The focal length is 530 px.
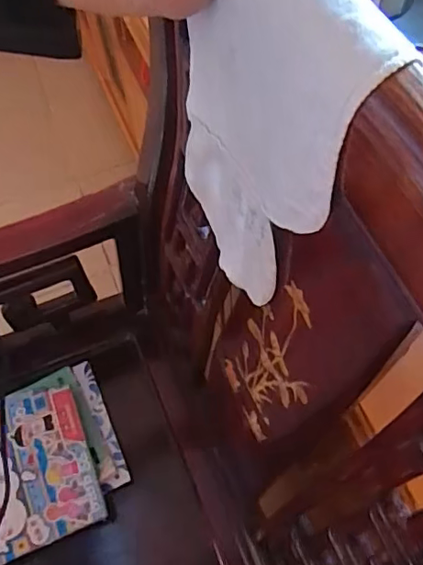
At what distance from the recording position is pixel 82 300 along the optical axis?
0.76 meters

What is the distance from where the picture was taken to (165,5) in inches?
11.07

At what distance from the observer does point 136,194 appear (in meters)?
0.64

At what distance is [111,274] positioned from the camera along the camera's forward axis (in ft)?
4.18

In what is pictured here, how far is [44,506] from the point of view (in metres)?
0.68

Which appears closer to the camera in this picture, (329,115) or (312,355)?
(329,115)

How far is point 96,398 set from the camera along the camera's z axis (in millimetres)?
761

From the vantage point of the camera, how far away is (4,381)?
31.26 inches

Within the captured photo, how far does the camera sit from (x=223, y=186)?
380 mm

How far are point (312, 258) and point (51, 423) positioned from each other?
525 millimetres

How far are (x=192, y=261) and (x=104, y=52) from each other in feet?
2.98

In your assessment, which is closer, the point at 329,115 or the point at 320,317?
the point at 329,115

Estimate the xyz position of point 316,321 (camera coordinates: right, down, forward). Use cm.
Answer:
(6.7, 2.3, 32.7)

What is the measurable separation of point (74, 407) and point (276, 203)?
1.735 ft

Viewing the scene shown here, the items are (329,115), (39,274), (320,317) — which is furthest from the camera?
(39,274)

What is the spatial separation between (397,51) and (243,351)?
1.034ft

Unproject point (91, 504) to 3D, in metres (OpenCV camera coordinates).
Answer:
(-0.143, 0.271, 0.675)

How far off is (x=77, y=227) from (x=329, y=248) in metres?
0.41

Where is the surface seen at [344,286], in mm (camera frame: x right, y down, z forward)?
(72, 1, 277)

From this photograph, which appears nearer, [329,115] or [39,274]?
[329,115]

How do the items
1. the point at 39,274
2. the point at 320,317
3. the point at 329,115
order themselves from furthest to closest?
the point at 39,274 > the point at 320,317 > the point at 329,115

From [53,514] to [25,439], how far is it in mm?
99

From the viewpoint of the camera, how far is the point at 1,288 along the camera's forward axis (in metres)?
0.66
